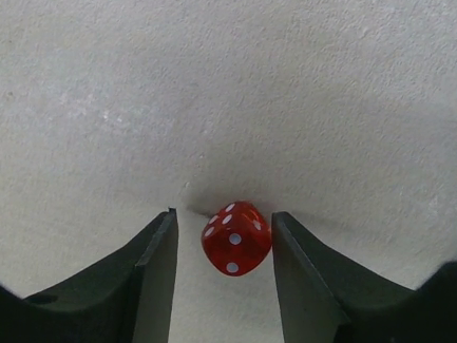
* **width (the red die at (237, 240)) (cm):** 2
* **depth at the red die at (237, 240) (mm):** 148
